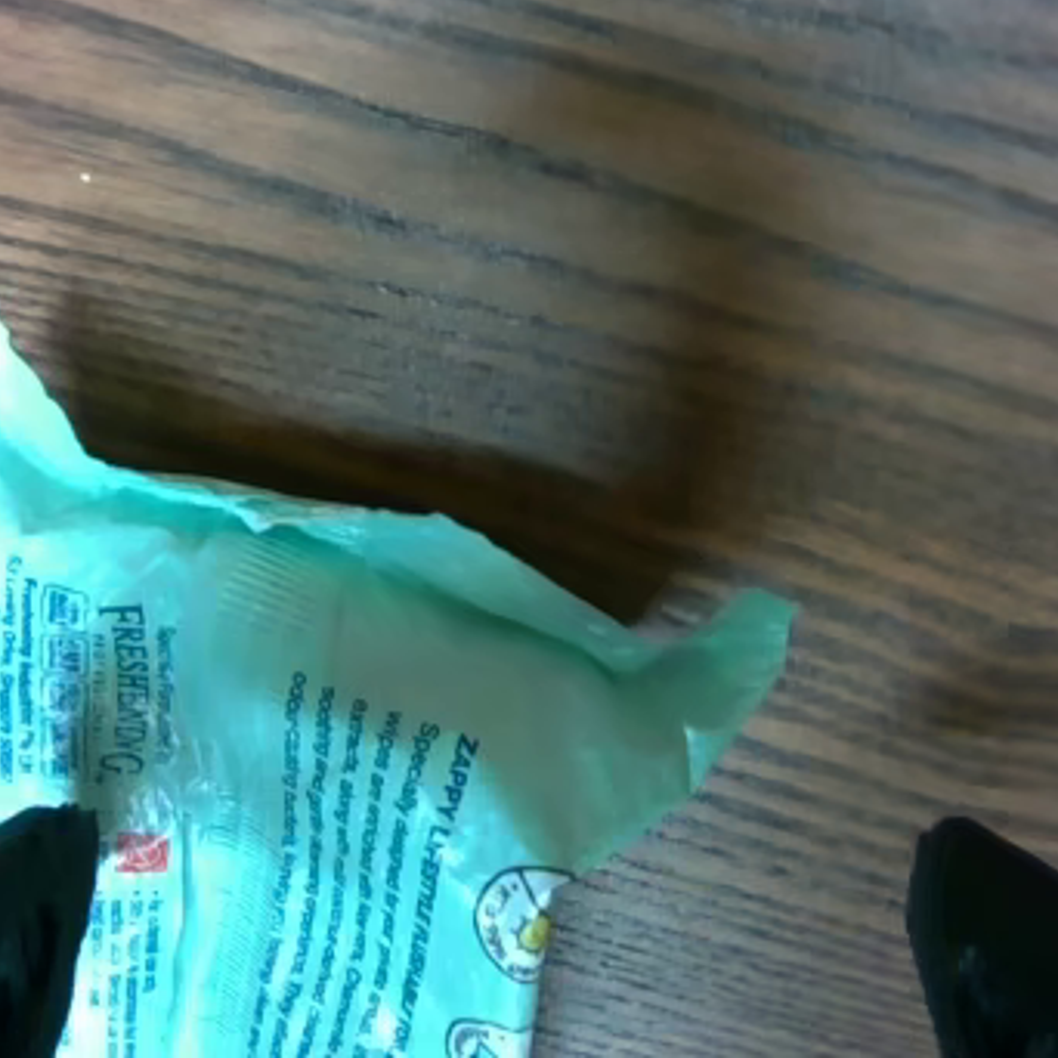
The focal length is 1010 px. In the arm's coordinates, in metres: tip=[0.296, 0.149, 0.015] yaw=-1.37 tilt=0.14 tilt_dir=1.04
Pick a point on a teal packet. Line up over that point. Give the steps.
Teal packet: pixel (366, 734)
Spot straight below the gripper: (502, 865)
Offset right in the picture: about -0.013 m
Offset up in the picture: about 0.013 m
Picture right, in the arm's axes = (cos(yaw), sin(yaw)) = (cos(-1.37), sin(-1.37)) = (0.199, -0.980)
Picture up, in the arm's axes = (-sin(yaw), cos(yaw)) = (0.980, 0.199)
Move = offset right * picture right + offset up * picture up = -0.013 * (0.199, -0.980) + 0.013 * (0.980, 0.199) = (0.010, 0.015) m
Target = tip + move = (0.296, 0.149) + (0.010, 0.015) = (0.306, 0.164) m
Distance to move = sqrt(0.010^2 + 0.015^2) = 0.018 m
Lined up to begin with (within 0.02 m)? 0.018 < 0.02, so yes
